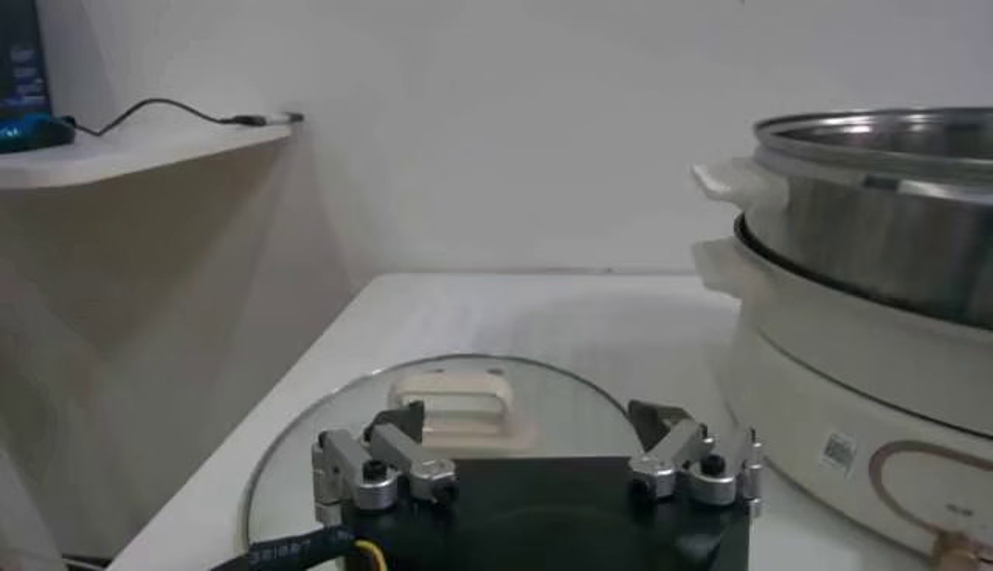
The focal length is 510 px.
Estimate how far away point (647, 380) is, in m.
0.47
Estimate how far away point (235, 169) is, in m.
0.72
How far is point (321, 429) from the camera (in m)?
0.42
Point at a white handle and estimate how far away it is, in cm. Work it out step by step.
Location: (739, 183)
Edges: (697, 183), (787, 183)
Span in the image = 787 - 697 = 90 px
Physical span ~ 5.2 cm
Distance = focal length * physical span / span in the image = 510 * 5.2 / 90 = 29.5 cm
